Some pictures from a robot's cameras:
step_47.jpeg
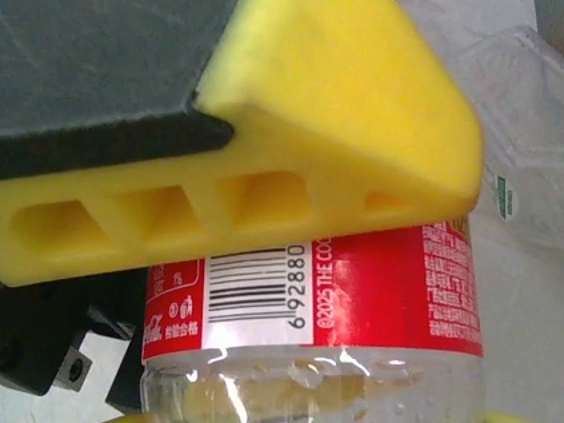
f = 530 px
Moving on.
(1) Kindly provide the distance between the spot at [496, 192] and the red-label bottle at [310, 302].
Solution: 203 mm.
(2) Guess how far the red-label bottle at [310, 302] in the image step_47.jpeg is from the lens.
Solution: 65 mm.
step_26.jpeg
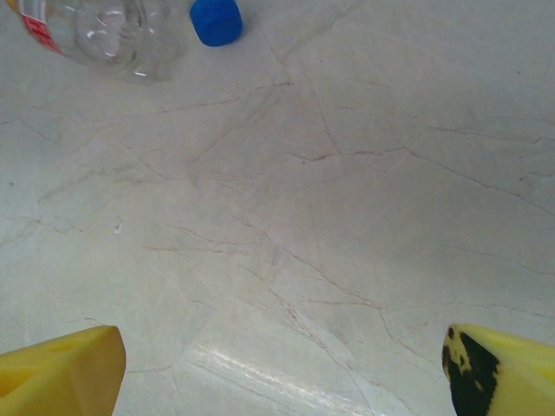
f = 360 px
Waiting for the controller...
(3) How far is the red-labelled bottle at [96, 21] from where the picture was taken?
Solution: 221 mm.
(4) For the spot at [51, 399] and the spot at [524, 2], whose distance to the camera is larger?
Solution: The spot at [524, 2].
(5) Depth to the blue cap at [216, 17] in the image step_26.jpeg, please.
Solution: 218 mm.
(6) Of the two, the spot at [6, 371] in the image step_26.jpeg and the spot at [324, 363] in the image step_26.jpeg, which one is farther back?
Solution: The spot at [324, 363] in the image step_26.jpeg.
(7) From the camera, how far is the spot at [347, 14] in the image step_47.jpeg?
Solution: 59 mm.
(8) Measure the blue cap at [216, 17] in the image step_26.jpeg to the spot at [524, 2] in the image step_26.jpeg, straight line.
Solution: 165 mm.
